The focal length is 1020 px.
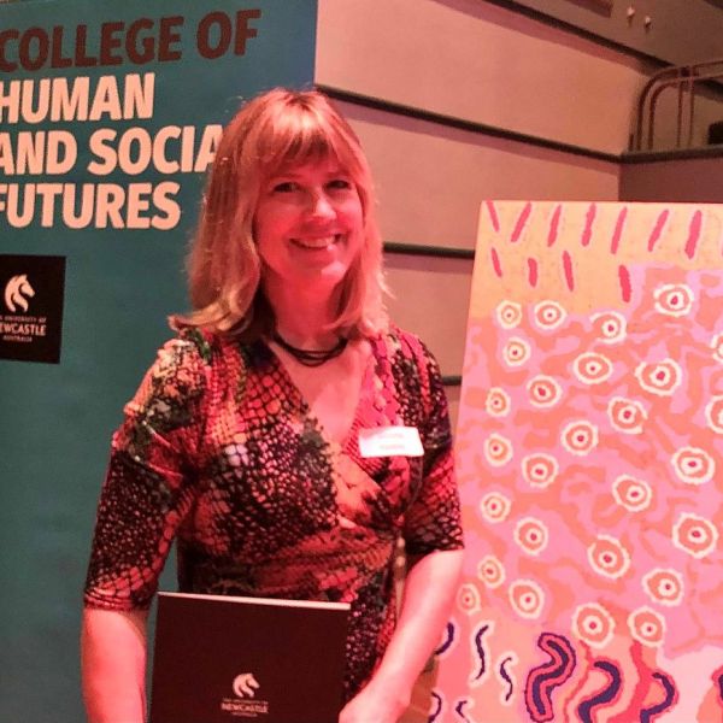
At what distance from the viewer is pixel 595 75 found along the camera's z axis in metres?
3.01

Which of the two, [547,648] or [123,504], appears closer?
[123,504]

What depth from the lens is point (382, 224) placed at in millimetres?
2412

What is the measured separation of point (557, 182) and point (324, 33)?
990 millimetres

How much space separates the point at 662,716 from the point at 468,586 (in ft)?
1.19

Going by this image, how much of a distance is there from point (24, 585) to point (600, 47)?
2210mm

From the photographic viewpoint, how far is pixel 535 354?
1.71 meters

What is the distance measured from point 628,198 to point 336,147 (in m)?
1.96

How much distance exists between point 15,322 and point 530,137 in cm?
146

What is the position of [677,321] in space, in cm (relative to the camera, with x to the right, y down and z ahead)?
(50, -6, 160)

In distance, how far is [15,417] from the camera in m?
2.59

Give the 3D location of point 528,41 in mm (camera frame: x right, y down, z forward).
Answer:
(450, -863, 2744)

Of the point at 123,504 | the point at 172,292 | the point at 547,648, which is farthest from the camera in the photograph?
the point at 172,292

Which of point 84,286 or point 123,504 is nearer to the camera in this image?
point 123,504

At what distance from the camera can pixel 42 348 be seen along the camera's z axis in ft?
8.37

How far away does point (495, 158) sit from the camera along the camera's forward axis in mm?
2709

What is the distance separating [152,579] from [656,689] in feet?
2.57

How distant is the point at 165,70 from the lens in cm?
236

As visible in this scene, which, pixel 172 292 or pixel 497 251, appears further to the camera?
pixel 172 292

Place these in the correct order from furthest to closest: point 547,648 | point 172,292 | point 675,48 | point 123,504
1. point 675,48
2. point 172,292
3. point 547,648
4. point 123,504

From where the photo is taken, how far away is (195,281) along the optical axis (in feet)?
4.83

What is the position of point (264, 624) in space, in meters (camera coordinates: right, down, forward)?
(-0.12, 0.34, 1.30)

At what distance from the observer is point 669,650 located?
156 cm
